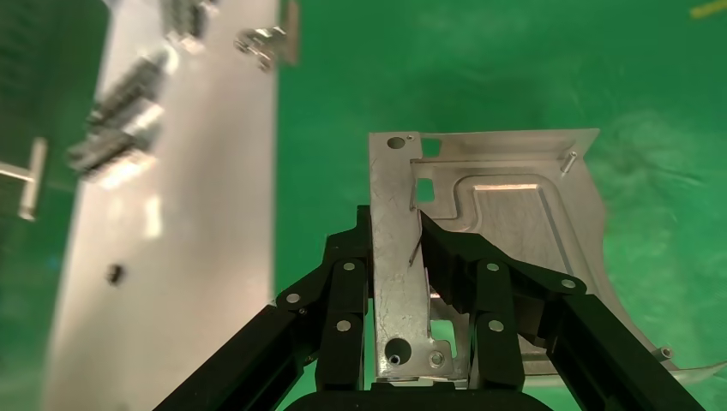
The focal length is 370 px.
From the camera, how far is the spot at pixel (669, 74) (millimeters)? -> Measured from the camera, the spot at pixel (669, 74) is 246 mm away.
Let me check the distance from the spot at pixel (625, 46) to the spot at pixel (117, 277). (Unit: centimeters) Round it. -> In the real scene, the spot at pixel (625, 46) and the spot at pixel (117, 277) are separated by 50 cm, point to point.
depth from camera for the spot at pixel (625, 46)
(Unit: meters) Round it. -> The z-distance from the camera to the spot at pixel (625, 46) is 0.26 m.
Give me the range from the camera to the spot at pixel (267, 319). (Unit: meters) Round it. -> Looking through the camera, the spot at pixel (267, 319) is about 0.10 m away.
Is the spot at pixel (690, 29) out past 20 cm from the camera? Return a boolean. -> True
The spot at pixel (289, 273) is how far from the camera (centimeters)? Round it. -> The distance between the lens and the spot at pixel (289, 273) is 31 cm.
